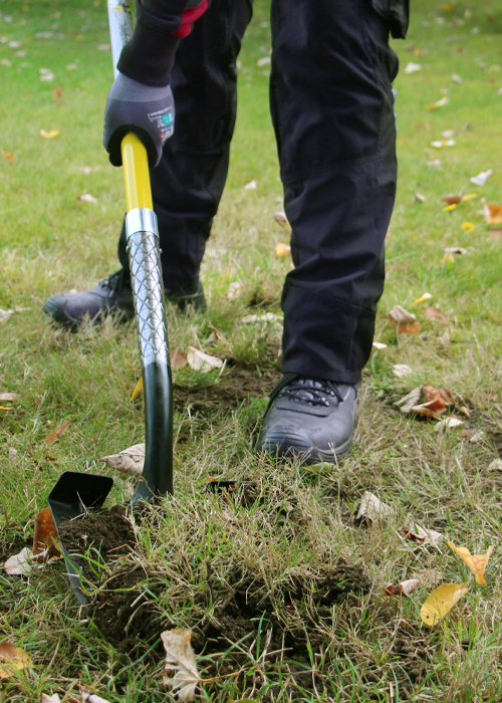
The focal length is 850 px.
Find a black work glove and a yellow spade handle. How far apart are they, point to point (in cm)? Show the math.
Black work glove: pixel (138, 118), depth ≈ 124.1 cm
Yellow spade handle: pixel (136, 173), depth ≈ 124.6 cm
Offset in the image plane ≈ 8.0 cm
Depth offset = 124.6 - 124.1 = 0.5 cm
Straight-line distance = √(offset in the image plane² + depth offset²) = √(8.0² + 0.5²) = 8.0 cm
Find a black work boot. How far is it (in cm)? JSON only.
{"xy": [111, 301], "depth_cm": 168.2}
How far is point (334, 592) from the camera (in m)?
1.013
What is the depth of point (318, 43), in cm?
125.9
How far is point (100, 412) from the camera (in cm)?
134.6
